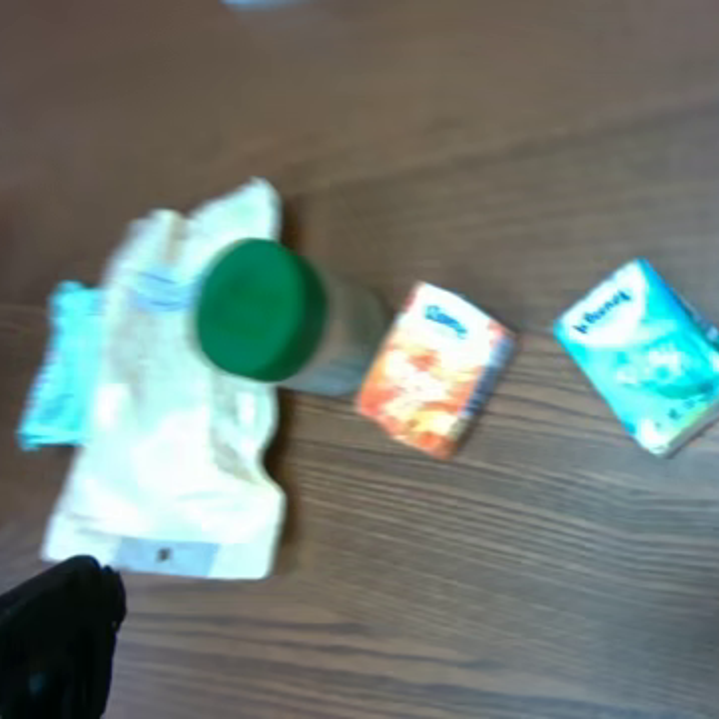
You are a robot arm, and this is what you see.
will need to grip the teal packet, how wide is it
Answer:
7.5 cm
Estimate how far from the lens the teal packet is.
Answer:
27.3 cm
